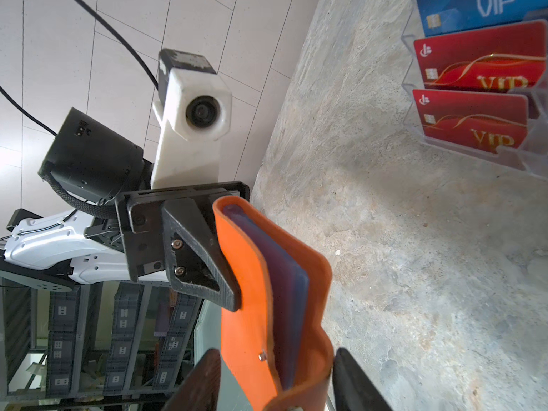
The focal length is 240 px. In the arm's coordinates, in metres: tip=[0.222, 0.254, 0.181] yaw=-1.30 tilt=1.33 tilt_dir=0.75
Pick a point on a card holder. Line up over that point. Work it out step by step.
Card holder: pixel (247, 350)
Where the gripper would land: (288, 363)
Gap right in the picture ~ -0.032 m
Gap up in the picture ~ 0.008 m
Picture right, in the arm's axes = (cos(yaw), sin(yaw)) = (cos(-1.30), sin(-1.30)) = (0.267, -0.964)
Picture up, in the arm's axes = (-sin(yaw), cos(yaw)) = (0.964, 0.267)
Move = gap right * picture right + gap up * picture up = -0.032 * (0.267, -0.964) + 0.008 * (0.964, 0.267) = (-0.001, 0.033) m
Target = tip + move = (0.222, 0.254) + (-0.001, 0.033) = (0.221, 0.287) m
Length of the move = sqrt((-0.001)**2 + 0.033**2) = 0.033 m
Lined up before moving (within 0.02 m)? 0.033 >= 0.02, so no
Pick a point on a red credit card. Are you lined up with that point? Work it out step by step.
Red credit card: pixel (492, 59)
Where the gripper would land: (288, 363)
Gap right in the picture ~ 0.095 m
Gap up in the picture ~ 0.153 m
Picture right, in the arm's axes = (cos(yaw), sin(yaw)) = (cos(-1.30), sin(-1.30)) = (0.267, -0.964)
Picture up, in the arm's axes = (-sin(yaw), cos(yaw)) = (0.964, 0.267)
Move = gap right * picture right + gap up * picture up = 0.095 * (0.267, -0.964) + 0.153 * (0.964, 0.267) = (0.173, -0.051) m
Target = tip + move = (0.222, 0.254) + (0.173, -0.051) = (0.395, 0.203) m
Length of the move = sqrt(0.173**2 + (-0.051)**2) = 0.180 m
Lined up (within 0.02 m)? 0.180 >= 0.02, so no
